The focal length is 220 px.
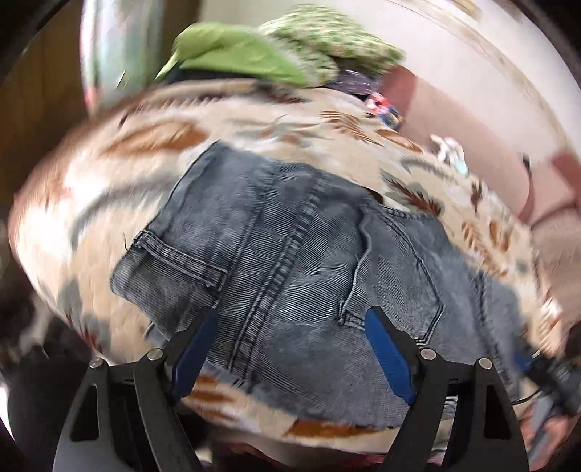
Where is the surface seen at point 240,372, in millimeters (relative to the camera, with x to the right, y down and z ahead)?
(-30, 76, 121)

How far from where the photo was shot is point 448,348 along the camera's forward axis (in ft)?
0.546

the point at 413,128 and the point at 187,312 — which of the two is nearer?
the point at 187,312

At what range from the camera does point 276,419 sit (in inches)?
5.39

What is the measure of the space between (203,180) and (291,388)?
0.163 metres

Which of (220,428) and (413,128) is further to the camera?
(413,128)

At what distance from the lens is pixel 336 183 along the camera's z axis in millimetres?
201

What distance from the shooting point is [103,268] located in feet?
0.479

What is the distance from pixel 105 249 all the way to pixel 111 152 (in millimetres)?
172

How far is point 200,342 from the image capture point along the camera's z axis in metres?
0.082

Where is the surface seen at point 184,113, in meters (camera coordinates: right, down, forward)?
(-0.182, -0.236, 0.302)

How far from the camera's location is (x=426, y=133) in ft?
1.710

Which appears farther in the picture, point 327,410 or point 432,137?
point 432,137

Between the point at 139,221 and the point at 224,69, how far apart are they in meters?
0.447

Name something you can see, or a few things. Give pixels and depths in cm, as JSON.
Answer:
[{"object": "leaf-print blanket", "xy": [254, 120], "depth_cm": 33.9}]

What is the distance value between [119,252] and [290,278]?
0.154 meters

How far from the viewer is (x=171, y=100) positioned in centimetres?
31.5

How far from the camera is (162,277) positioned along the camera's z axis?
12.7cm
